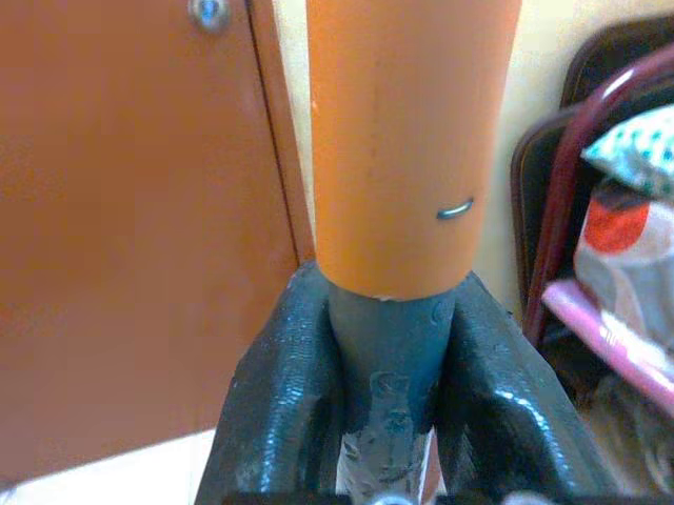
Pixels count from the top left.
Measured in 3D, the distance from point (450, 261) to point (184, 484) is 42.7 inches.
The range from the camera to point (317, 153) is 2.4 inches.
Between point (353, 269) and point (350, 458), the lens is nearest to point (353, 269).
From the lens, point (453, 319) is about 2.8 inches away.
